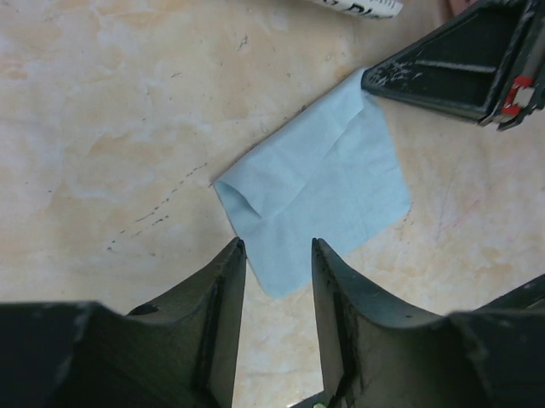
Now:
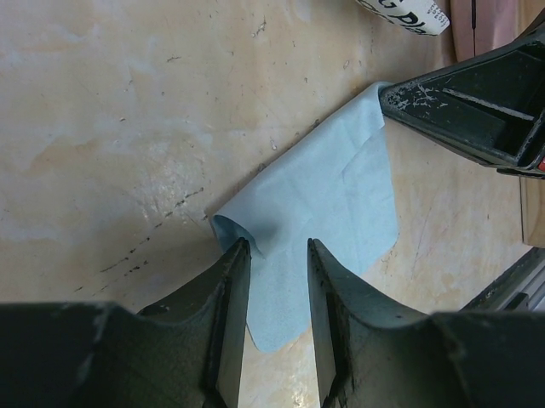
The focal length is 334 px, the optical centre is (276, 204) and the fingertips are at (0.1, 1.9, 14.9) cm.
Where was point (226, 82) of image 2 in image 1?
[217, 86]
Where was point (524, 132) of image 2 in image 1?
[492, 84]
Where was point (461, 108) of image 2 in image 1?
[435, 74]
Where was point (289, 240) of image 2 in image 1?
[285, 204]
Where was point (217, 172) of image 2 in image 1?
[217, 151]
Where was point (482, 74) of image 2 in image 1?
[449, 41]
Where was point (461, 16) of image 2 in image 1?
out of view
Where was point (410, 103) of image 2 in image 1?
[388, 79]
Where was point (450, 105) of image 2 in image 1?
[425, 74]
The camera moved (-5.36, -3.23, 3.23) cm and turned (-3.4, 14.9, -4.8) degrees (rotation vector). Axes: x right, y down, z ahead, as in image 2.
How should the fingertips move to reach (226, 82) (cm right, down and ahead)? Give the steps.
Match in image 1: (217, 86)
Lens distortion: small
With the camera's turn undone = (217, 86) rotated by (3.4, -14.9, 4.8) degrees = (131, 43)
Shift in x = 131 - 226 = -95 px
Pixels from centre = 131 - 276 = -145 px
Depth = (focal length * move right - pixels from centre * move ahead) / shift = (334 * (-5.36) - (-145) * 3.23) / (-95) = (-1790.24 - (-468.35)) / (-95) = -1321.89 / (-95) = 13.9 cm
Right of the camera = (x - centre x) * depth / focal length = (226 - 276) * 13.9 / 334 = -2.1 cm
Down from the camera = (y - centre y) * depth / focal length = (82 - 204) * 13.9 / 334 = -5.1 cm
From the fingertips = (right, down, depth) - fingertips = (-2.1, -5.1, 13.9) - (0.1, 1.9, 14.9) = (-2.2, -7.0, -1.0) cm
Would closing now pinch that exact spot? no
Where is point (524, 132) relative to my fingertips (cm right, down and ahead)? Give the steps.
Match in image 1: (492, 84)
Lens distortion: small
With the camera's turn undone = (492, 84) rotated by (3.4, -14.9, 4.8) degrees = (396, 91)
Shift in x = 396 - 524 = -128 px
Pixels from centre = 396 - 276 = 120 px
Depth = (focal length * move right - pixels from centre * move ahead) / shift = (334 * (-5.36) - 120 * 3.23) / (-128) = (-1790.24 - 387.6) / (-128) = -2177.84 / (-128) = 17.0 cm
Right of the camera ~ 12.8 cm
Down from the camera ~ -3.8 cm
From the fingertips = (right, down, depth) - fingertips = (12.8, -3.8, 17.0) - (0.1, 1.9, 14.9) = (12.7, -5.7, 2.1) cm
Would closing now pinch that exact spot? no
